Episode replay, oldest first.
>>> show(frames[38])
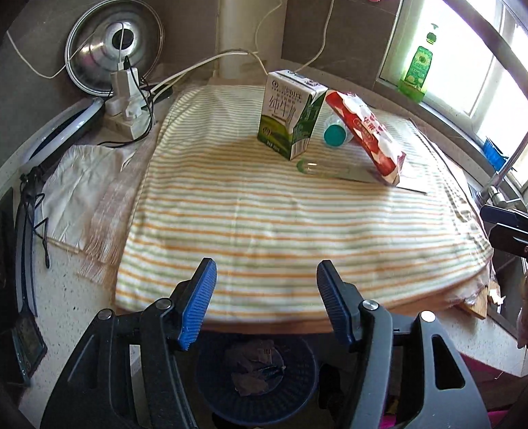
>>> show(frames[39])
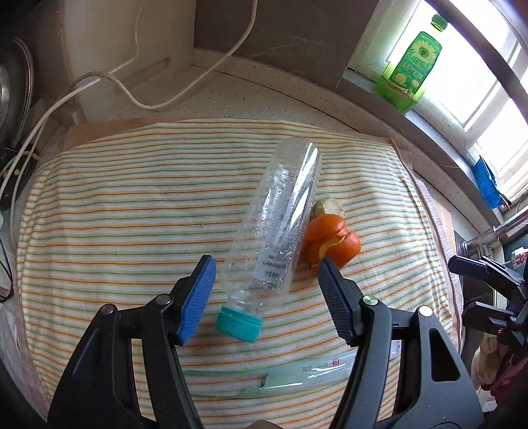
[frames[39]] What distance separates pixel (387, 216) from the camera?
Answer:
21.3 centimeters
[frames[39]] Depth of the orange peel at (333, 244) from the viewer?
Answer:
15.5 centimeters
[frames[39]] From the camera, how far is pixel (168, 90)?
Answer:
29.1 centimeters
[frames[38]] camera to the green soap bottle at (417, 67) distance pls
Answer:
34.3 centimeters
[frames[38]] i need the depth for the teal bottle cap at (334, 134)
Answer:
27.1 centimeters
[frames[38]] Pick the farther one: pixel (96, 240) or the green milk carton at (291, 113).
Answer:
the green milk carton at (291, 113)
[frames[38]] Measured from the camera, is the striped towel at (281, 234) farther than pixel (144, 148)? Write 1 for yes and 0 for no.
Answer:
0
